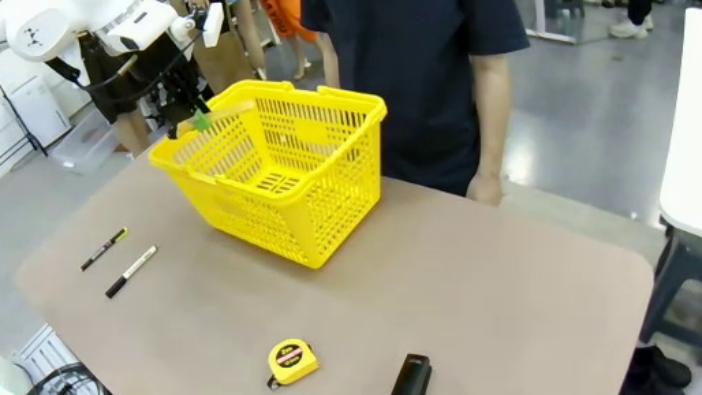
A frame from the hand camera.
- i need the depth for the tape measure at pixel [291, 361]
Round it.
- Close to 0.67 metres.
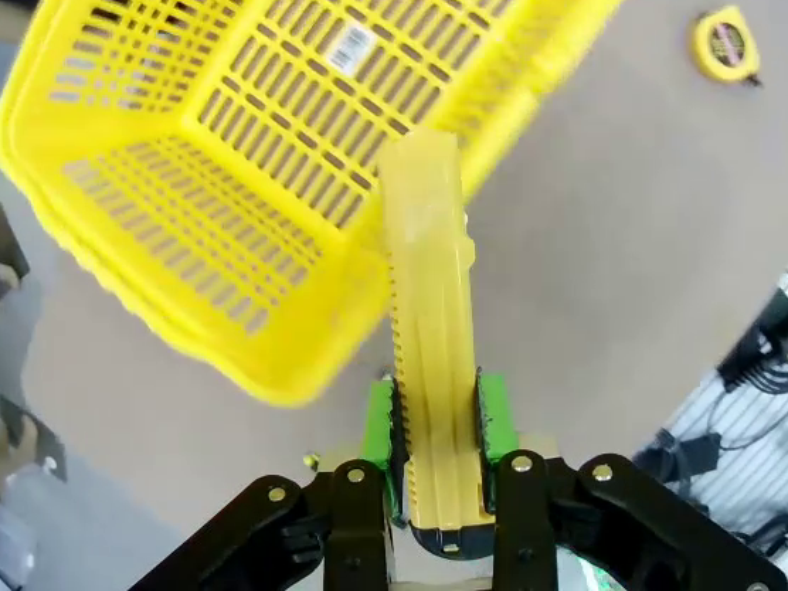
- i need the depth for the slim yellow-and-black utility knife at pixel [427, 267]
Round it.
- Close to 0.13 metres.
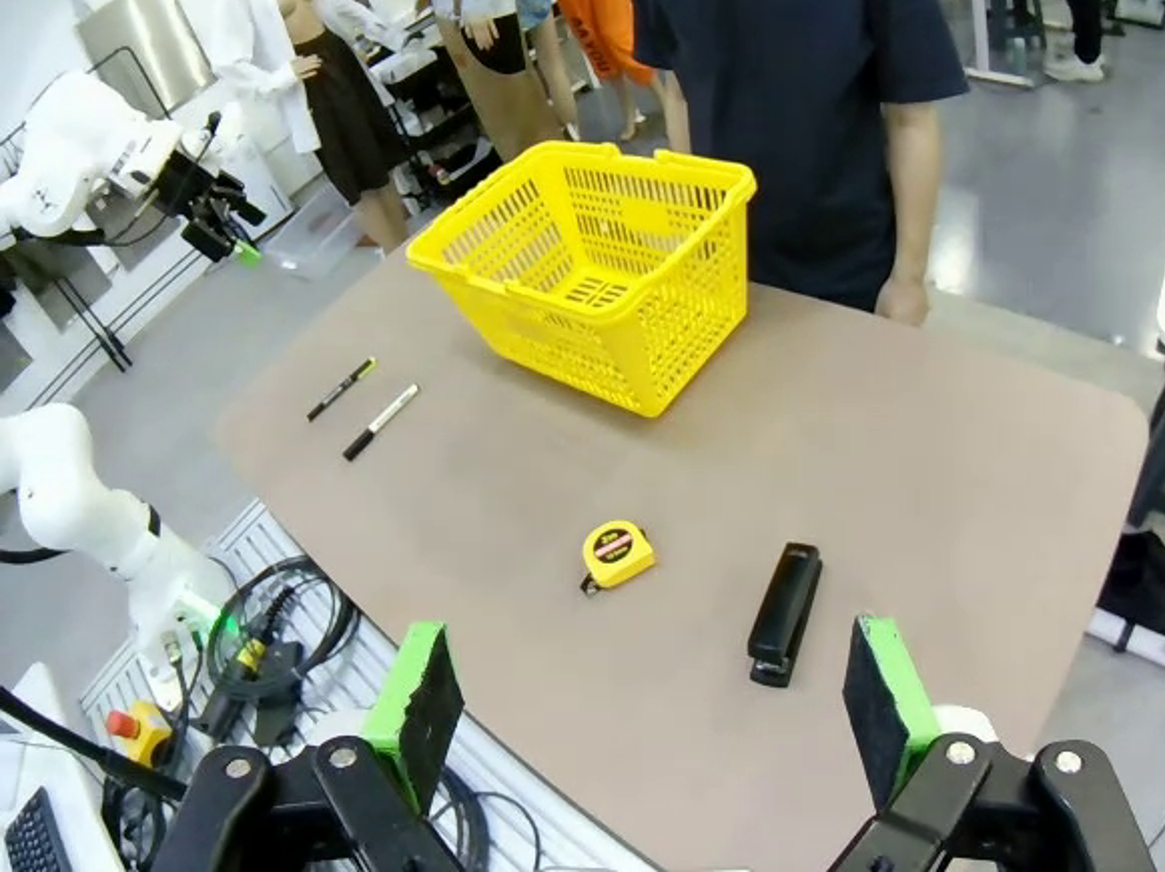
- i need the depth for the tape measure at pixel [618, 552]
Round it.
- Close to 0.67 metres.
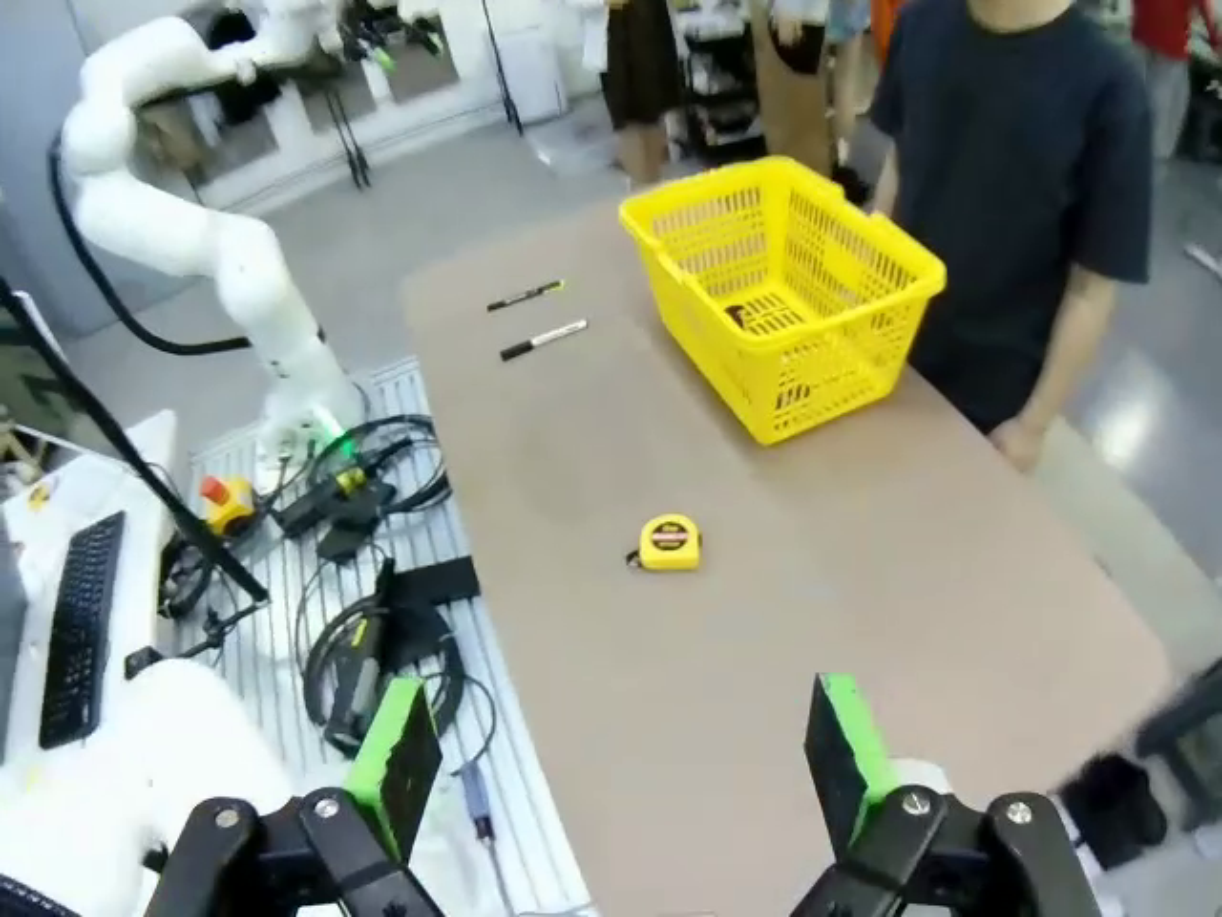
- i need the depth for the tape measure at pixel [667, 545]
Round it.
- Close to 0.70 metres.
